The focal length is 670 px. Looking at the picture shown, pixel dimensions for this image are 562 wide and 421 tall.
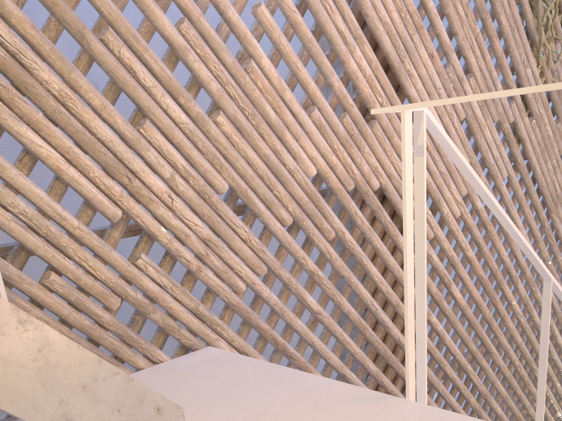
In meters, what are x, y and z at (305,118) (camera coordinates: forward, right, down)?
(1.93, 0.06, -0.22)

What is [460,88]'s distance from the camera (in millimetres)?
2479

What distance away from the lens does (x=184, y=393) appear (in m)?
1.33

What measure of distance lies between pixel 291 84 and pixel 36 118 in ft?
2.57

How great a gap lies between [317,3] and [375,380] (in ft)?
3.71

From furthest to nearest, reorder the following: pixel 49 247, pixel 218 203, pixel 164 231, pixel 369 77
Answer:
pixel 369 77 > pixel 218 203 > pixel 164 231 > pixel 49 247

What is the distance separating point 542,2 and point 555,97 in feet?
1.29

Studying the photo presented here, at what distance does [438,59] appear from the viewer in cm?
238

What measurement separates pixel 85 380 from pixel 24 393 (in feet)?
0.26

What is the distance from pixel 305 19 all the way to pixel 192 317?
270cm

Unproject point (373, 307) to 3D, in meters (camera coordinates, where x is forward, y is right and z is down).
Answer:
(2.17, 0.30, 0.30)

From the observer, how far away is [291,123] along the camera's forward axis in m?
1.89

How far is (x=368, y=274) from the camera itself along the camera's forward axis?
2167 millimetres

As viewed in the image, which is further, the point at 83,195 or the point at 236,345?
the point at 236,345

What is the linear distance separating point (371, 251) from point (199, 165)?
83 cm

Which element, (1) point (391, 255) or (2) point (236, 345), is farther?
(1) point (391, 255)

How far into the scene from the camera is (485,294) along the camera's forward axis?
9.30ft

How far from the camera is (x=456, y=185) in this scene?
251 centimetres

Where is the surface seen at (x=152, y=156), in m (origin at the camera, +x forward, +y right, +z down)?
(1.57, -0.28, -0.11)

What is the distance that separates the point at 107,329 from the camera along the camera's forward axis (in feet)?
4.86

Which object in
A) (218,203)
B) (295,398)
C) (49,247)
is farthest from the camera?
(218,203)

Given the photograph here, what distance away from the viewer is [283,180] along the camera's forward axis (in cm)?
187

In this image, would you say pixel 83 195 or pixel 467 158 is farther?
pixel 467 158
